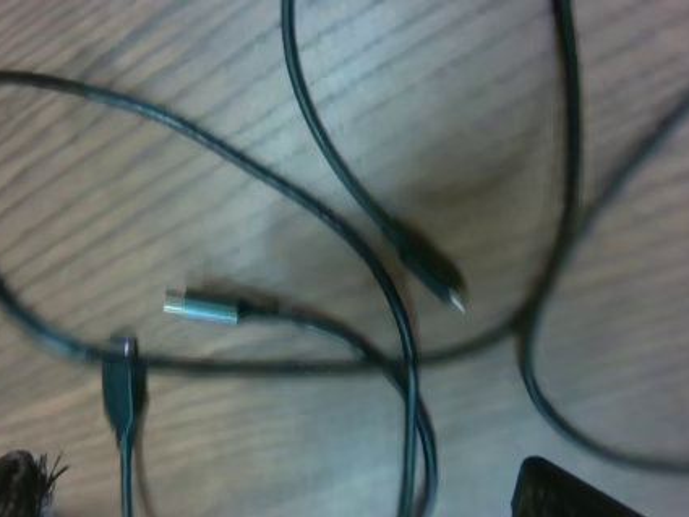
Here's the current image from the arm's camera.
Q: If the fingertips moved straight toward the small plug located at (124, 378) and could travel 62 millimetres, would they reach it? Format: JSON
A: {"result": false}
Q: Would advancing the gripper 210 millimetres along its pointing direction carry the fingertips beyond the point level with the silver-tipped connector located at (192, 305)? Format: JSON
A: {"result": true}
Q: What lateral direction should the gripper take to approach the silver-tipped connector? Format: JSON
A: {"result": "left"}
